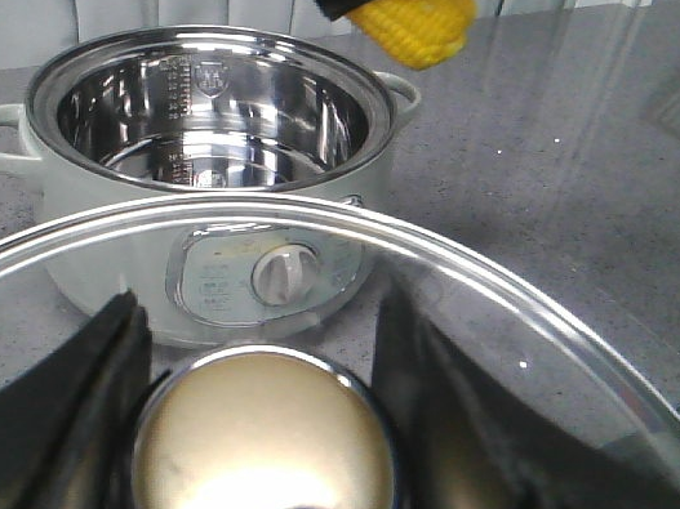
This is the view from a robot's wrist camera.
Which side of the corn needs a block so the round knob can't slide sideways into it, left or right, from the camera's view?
Left.
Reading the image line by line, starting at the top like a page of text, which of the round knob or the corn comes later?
The round knob.
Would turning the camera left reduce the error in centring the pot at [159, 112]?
Yes.
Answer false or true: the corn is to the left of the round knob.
False.
